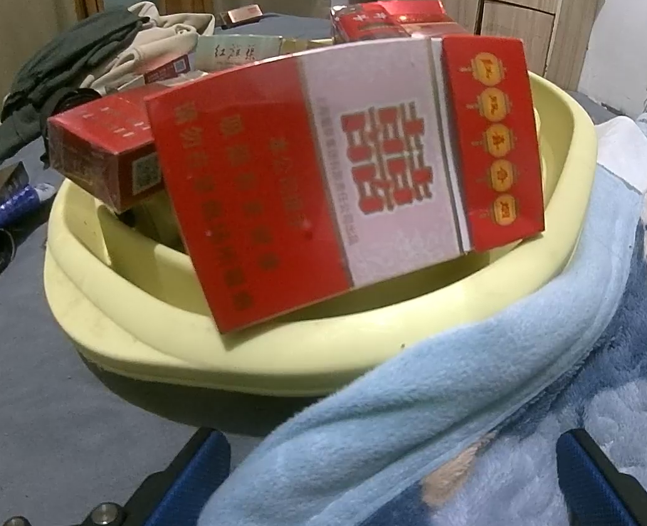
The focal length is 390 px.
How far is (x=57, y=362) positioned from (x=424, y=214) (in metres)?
0.142

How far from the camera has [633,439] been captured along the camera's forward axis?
0.244 ft

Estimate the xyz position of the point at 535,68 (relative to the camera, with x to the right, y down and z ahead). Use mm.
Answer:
(850, -888, 1334)

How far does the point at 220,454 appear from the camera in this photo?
0.307 feet

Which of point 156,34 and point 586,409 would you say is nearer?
point 586,409

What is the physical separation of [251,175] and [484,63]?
0.202 ft

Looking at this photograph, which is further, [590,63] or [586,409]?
[590,63]

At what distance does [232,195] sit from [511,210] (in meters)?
0.069

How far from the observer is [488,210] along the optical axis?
0.299ft

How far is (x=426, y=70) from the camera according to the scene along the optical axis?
79mm

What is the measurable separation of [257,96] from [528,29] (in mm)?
1757

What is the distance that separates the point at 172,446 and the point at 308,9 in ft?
7.217

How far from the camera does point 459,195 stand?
8.9cm

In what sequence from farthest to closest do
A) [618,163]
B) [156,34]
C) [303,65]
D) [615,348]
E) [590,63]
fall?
1. [590,63]
2. [156,34]
3. [618,163]
4. [615,348]
5. [303,65]

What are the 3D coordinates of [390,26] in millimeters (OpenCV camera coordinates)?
(17, -74, 102)

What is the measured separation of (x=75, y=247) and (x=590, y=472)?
16.6cm

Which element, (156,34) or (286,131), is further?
(156,34)

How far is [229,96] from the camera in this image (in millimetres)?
72

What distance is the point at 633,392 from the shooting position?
0.084m

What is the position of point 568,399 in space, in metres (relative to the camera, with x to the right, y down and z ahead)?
(0.069, 0.037, 0.089)

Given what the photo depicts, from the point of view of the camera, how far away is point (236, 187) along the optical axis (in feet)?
0.253

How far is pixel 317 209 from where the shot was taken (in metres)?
0.082

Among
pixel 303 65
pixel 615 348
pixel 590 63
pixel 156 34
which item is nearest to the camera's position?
pixel 303 65
